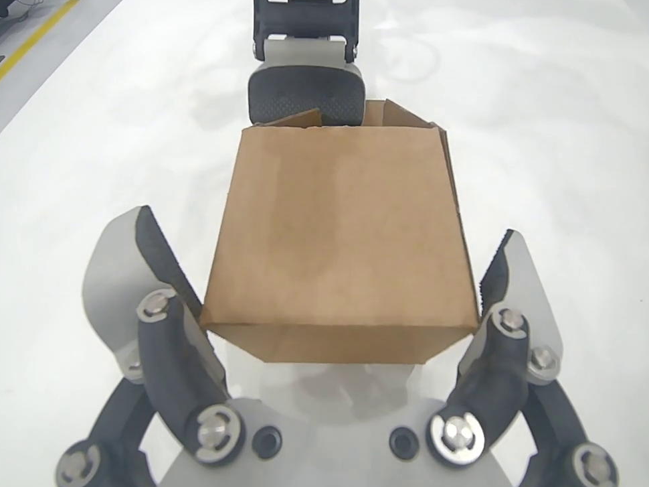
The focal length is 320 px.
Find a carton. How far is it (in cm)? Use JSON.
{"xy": [339, 234], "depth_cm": 10.4}
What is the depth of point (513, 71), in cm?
28.0
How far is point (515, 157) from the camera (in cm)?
22.8
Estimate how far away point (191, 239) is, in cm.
19.7
